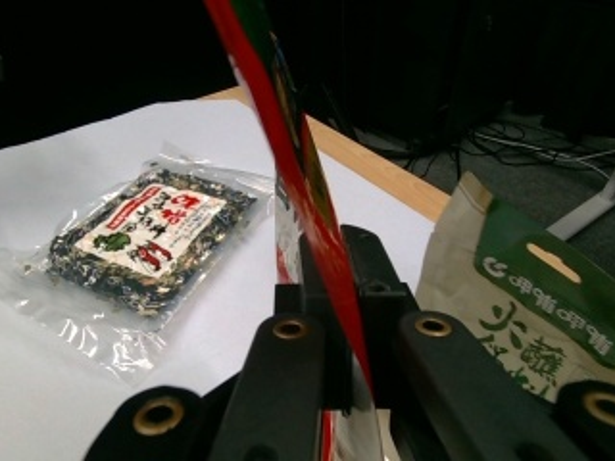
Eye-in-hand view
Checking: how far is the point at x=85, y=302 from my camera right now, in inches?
Roughly 13.8 inches.
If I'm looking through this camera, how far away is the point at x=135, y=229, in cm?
It's about 40.9 centimetres away.
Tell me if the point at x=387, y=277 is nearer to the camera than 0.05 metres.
no
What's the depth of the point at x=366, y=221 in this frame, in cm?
It's roughly 44.1 centimetres from the lens.
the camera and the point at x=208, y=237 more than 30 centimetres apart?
yes
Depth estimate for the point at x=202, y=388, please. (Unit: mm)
303 millimetres.
